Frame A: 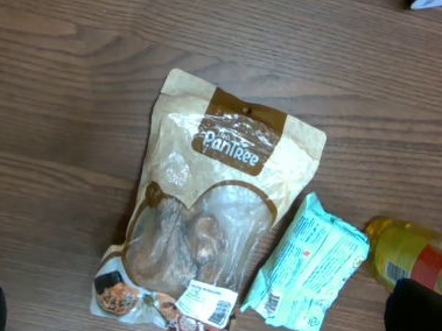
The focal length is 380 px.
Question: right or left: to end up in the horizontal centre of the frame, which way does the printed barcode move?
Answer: left

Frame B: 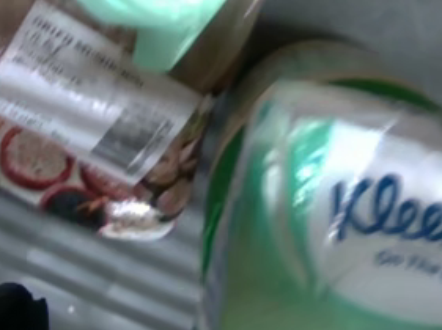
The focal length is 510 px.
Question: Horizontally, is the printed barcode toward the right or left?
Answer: left

